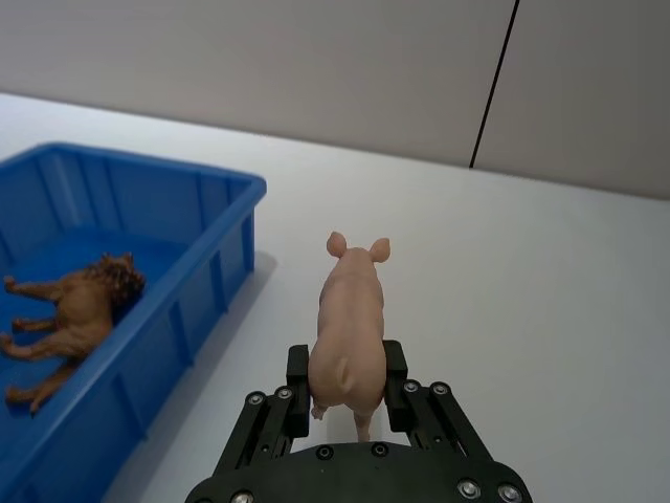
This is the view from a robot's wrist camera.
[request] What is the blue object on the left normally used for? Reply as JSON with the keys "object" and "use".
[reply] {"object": "blue bin", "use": "storing and carrying items"}
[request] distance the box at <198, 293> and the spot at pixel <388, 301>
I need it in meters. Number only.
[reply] 0.139
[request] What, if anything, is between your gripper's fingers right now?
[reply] A pink toy pig
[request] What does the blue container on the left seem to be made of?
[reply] It seems to be made of plastic.
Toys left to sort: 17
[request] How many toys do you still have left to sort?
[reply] 17 toys
